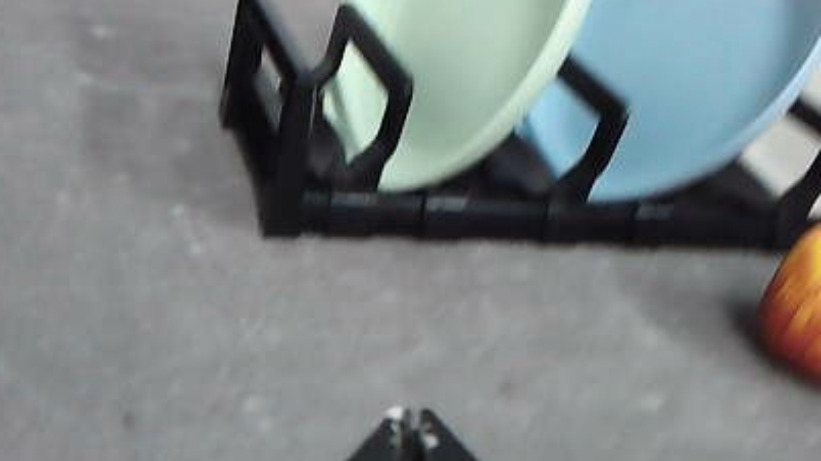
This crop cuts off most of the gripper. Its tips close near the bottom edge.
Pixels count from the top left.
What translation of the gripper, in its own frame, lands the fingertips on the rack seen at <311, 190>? 0.046 m to the left; 0.049 m down; 0.292 m forward
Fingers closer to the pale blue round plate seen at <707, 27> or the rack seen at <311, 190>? the rack
